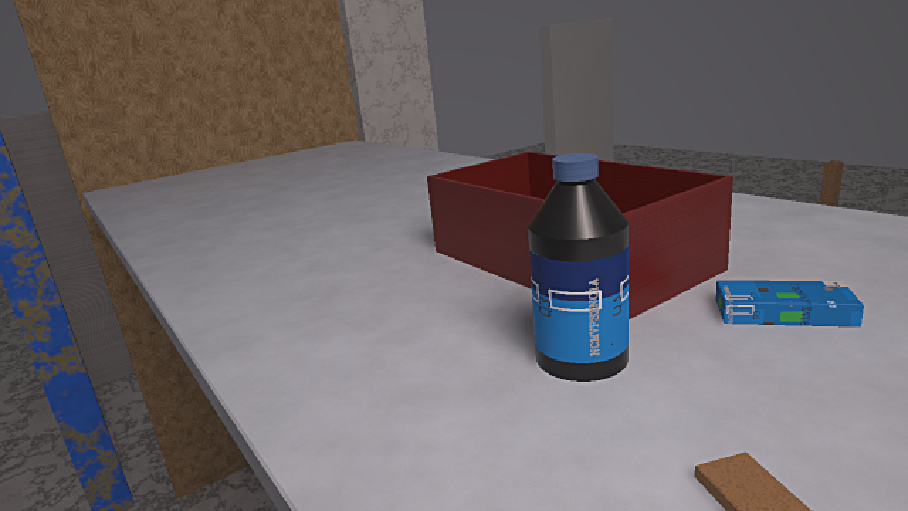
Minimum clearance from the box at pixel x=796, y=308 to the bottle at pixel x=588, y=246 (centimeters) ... 9.0
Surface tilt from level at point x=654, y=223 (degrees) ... 90
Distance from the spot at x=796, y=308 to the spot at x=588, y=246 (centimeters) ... 19.7
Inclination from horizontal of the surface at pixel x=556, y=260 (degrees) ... 89
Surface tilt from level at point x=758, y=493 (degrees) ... 0
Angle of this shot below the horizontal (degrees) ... 20
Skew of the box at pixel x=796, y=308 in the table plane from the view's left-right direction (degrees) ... 15
